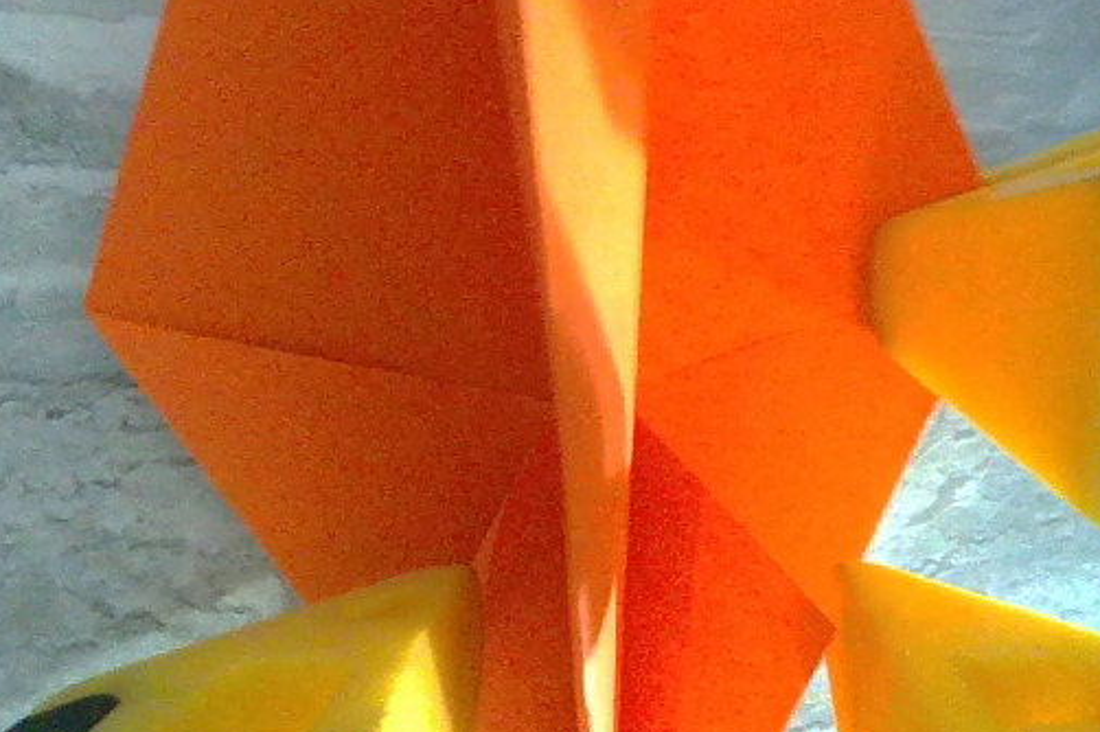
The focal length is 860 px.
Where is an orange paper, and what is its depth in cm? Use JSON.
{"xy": [421, 356], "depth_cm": 9.9}
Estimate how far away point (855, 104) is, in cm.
10.3
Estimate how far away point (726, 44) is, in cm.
10.1
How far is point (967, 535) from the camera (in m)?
0.15
